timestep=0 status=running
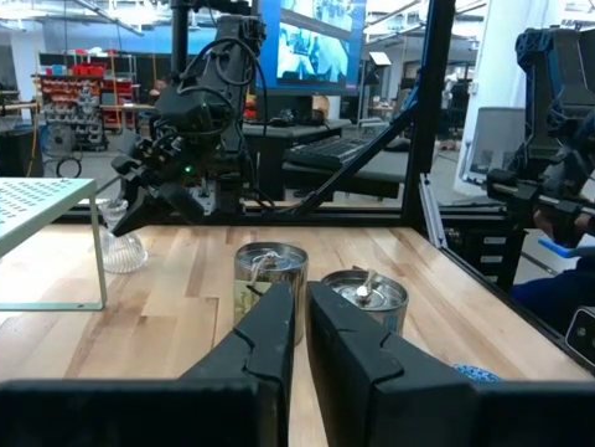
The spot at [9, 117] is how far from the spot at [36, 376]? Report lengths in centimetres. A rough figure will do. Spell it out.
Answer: three hundred thirty-two centimetres
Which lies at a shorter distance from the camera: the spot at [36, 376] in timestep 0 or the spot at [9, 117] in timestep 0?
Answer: the spot at [36, 376] in timestep 0
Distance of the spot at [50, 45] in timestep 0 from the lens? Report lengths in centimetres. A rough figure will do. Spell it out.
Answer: three hundred seventeen centimetres
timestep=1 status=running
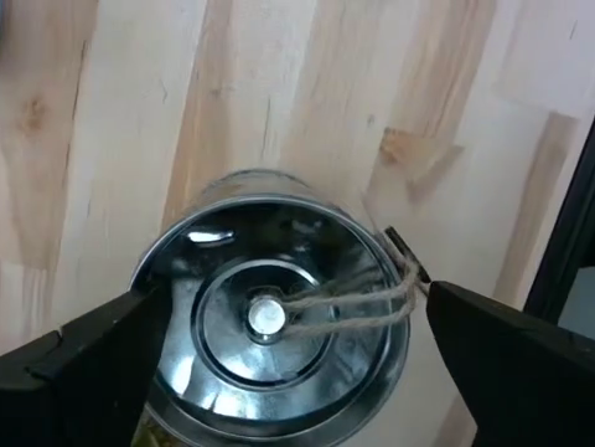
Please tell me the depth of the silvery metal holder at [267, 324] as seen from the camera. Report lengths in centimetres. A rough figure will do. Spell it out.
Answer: eleven centimetres
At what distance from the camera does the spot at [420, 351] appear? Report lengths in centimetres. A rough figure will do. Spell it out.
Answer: twenty-three centimetres
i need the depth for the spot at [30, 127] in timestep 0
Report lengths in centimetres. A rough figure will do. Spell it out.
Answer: two hundred seventy-three centimetres
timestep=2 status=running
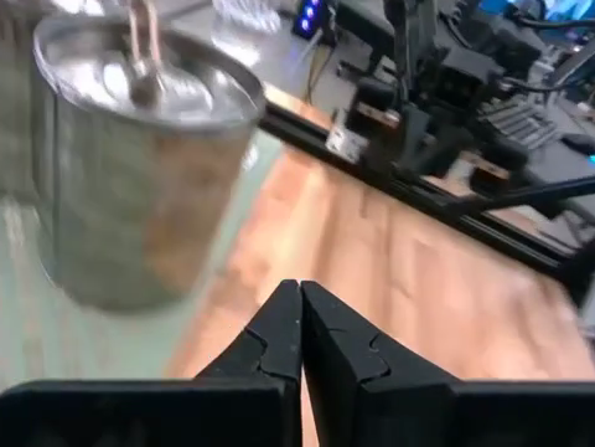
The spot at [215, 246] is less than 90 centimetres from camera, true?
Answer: yes
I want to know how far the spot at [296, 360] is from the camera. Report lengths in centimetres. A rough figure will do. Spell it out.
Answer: seven centimetres
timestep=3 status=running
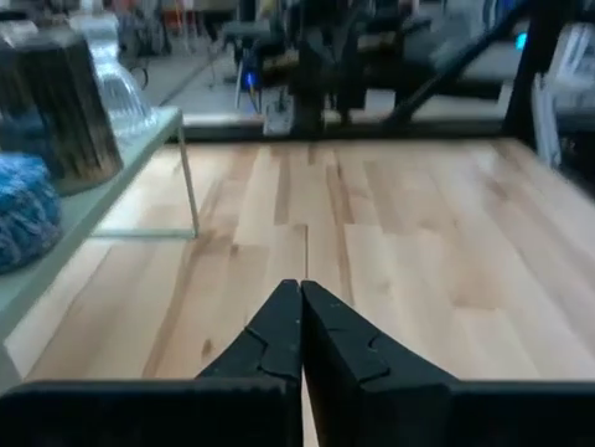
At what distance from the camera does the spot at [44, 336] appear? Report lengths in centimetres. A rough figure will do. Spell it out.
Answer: thirty-five centimetres
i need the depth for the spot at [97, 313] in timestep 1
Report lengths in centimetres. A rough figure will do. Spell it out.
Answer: eight centimetres
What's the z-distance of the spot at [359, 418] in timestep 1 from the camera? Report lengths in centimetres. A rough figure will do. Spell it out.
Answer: eleven centimetres
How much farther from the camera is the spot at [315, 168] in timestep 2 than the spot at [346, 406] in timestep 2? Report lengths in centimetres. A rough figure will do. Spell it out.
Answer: sixty-two centimetres
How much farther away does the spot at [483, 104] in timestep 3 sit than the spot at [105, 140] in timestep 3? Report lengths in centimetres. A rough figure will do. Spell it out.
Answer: forty-eight centimetres
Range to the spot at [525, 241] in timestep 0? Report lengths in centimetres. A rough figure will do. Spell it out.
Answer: seventy-eight centimetres
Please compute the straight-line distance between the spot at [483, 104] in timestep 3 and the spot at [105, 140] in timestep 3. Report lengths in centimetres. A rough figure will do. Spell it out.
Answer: sixty-nine centimetres
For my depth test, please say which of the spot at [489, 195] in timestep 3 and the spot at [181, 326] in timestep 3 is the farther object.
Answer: the spot at [489, 195] in timestep 3
